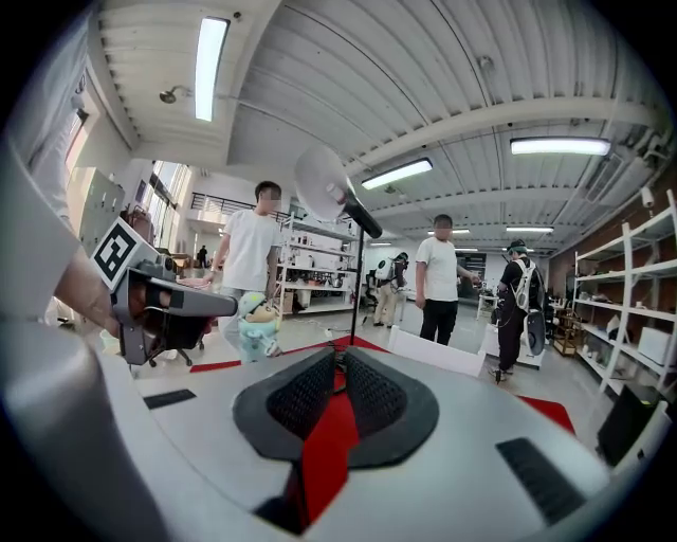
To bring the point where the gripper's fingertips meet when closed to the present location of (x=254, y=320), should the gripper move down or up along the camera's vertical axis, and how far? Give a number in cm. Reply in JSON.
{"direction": "down", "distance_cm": 4.0}

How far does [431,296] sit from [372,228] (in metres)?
1.369

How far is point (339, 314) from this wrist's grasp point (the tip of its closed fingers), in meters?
3.663

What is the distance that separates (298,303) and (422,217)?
4.113 metres

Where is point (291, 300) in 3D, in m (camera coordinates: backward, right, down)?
(-2.754, -0.910, 0.547)

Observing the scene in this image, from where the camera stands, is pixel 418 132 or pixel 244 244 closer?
pixel 244 244

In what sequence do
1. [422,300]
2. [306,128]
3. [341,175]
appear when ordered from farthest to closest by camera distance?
[306,128], [422,300], [341,175]

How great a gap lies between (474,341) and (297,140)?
4.623 metres

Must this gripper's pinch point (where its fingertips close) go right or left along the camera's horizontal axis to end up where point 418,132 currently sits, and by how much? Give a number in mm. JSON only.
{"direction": "right", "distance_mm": 933}

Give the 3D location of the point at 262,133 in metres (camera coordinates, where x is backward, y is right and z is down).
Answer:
(-1.779, -1.168, -1.998)

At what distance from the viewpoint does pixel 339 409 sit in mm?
272

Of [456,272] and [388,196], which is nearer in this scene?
[456,272]

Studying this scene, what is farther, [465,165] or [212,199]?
[212,199]

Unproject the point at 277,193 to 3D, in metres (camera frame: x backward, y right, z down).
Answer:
(-1.159, -0.519, -0.615)

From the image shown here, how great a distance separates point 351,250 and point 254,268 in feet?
10.919

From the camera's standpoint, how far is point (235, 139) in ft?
5.898

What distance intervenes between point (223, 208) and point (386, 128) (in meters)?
8.065

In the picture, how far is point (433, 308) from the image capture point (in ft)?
4.868

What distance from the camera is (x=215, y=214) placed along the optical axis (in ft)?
20.480

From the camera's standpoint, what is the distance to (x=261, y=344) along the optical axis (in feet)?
0.858

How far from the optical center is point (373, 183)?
2.393 meters

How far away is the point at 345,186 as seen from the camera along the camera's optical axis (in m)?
0.270

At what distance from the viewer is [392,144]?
5.799 ft

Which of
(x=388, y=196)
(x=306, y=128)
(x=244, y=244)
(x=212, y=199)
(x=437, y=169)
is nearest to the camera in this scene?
(x=244, y=244)

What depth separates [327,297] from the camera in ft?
13.660

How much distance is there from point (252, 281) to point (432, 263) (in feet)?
5.456

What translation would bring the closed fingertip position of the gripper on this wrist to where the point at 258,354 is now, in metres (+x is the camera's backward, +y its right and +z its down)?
(-0.153, -0.151, 0.106)
